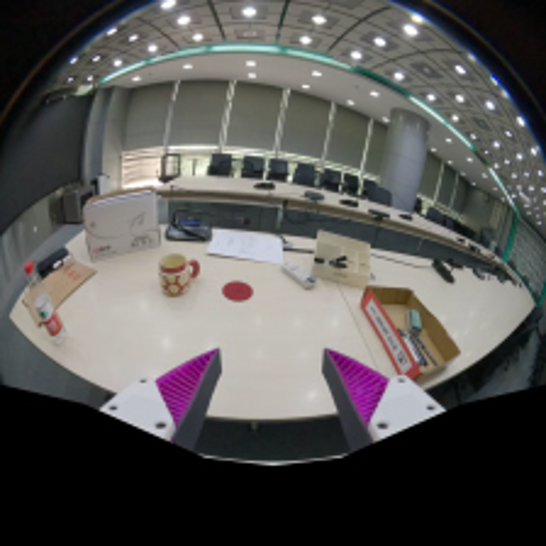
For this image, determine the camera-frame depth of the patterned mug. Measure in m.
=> 0.52
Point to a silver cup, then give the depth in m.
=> No silver cup in view.
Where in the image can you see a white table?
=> (269, 330)
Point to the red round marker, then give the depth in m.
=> (237, 288), 0.63m
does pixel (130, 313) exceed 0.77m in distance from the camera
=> No.
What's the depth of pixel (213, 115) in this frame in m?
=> 3.87
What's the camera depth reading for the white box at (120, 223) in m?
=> 0.61
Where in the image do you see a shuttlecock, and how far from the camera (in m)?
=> No shuttlecock in this image.
